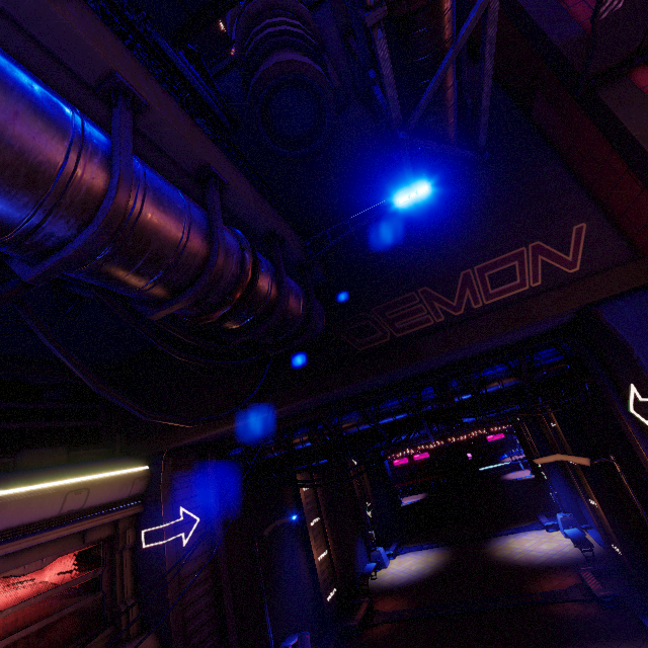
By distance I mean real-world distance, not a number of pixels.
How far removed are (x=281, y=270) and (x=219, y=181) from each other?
6.56ft

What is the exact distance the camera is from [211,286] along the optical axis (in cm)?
467

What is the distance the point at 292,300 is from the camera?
711 cm

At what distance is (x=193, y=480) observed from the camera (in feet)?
37.9

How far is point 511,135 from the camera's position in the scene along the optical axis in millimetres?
8648

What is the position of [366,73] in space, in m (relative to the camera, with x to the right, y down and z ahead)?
(1.07, -6.37, 8.24)

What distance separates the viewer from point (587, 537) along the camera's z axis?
57.9 ft

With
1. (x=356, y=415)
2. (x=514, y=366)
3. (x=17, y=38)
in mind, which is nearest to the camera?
(x=17, y=38)

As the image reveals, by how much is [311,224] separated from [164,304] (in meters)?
6.69

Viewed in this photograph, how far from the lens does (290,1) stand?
11.5 m

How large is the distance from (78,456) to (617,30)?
15.2 metres

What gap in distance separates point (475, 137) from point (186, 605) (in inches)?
618

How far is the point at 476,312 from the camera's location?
7.57 m

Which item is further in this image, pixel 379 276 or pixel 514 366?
pixel 514 366

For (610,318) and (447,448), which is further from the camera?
(447,448)

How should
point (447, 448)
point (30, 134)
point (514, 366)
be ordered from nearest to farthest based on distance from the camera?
point (30, 134) → point (514, 366) → point (447, 448)

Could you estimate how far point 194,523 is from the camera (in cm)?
1093

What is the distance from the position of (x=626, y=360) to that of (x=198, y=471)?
12.9m

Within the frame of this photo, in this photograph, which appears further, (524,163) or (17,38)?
(524,163)

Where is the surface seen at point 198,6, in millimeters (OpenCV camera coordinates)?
(-3223, -8182, 8352)

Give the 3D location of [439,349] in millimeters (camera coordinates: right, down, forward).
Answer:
(2705, 602, 7559)

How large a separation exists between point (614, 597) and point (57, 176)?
19494mm

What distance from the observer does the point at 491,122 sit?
29.6ft
